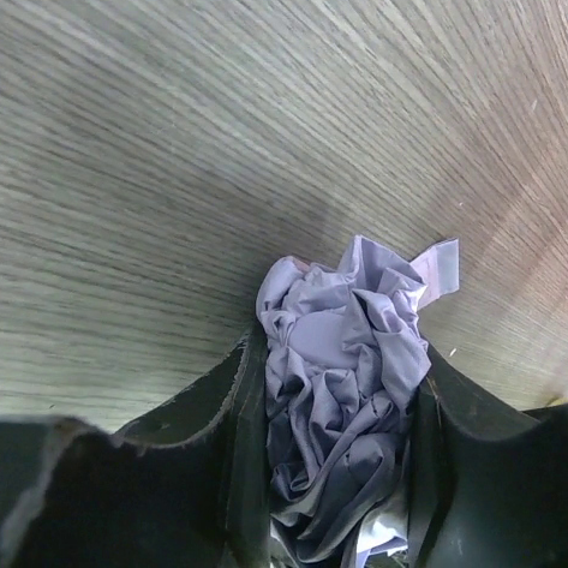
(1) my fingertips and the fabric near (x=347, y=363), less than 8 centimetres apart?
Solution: yes
